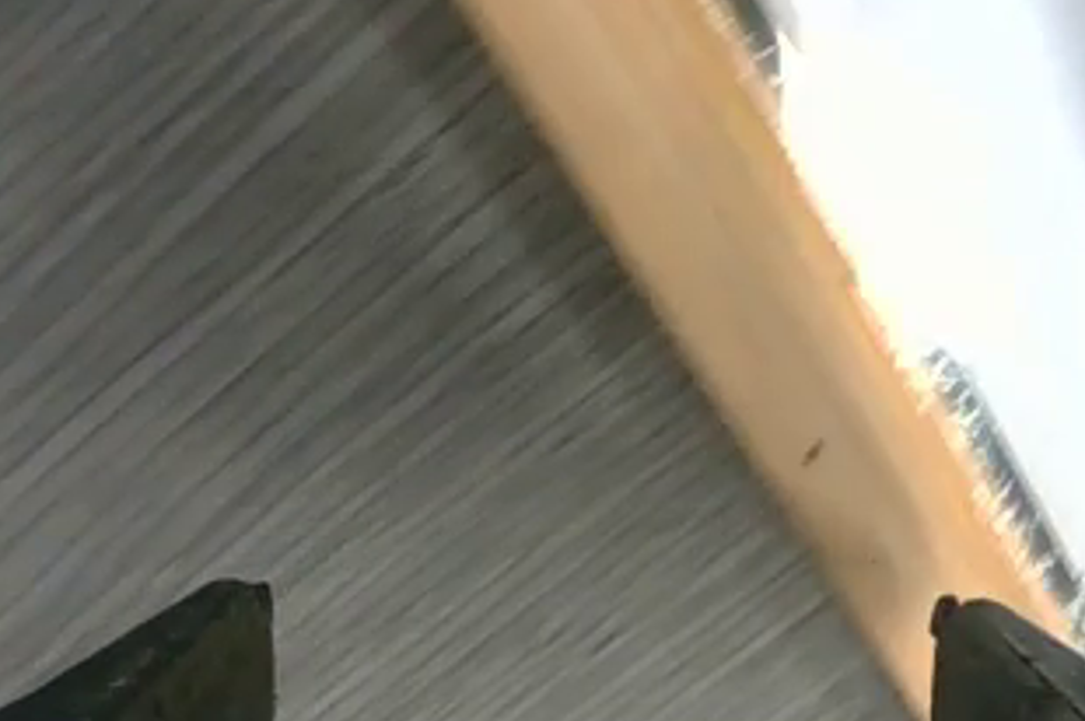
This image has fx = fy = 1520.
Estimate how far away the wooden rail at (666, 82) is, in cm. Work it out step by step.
Real size ≈ 2.0 cm
Opposite edges: (558, 152), (729, 43)
Size in the image = √((729 - 558)² + (152 - 43)²) = 203 px
Distance from the camera = focal length · real size / size in the image = 1520 · 2.0 / 203 = 15.0 cm
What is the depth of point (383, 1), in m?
0.146
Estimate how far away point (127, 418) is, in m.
0.162
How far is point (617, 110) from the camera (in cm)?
15.0
